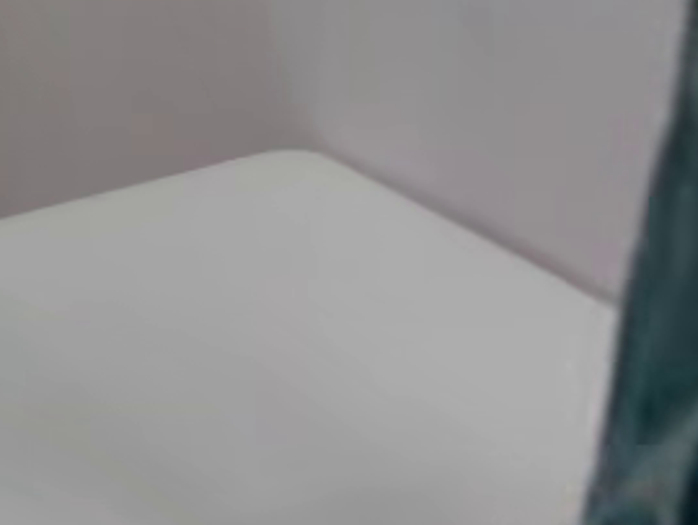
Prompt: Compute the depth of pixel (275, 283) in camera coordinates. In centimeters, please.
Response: 63.3 cm

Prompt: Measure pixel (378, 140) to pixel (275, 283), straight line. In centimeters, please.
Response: 11.9 cm

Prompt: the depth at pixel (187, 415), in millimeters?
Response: 537 mm

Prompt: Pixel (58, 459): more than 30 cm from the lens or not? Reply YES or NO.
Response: YES

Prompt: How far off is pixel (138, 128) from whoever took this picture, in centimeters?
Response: 89.9 cm

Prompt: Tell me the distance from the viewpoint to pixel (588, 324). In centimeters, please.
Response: 57.7 cm

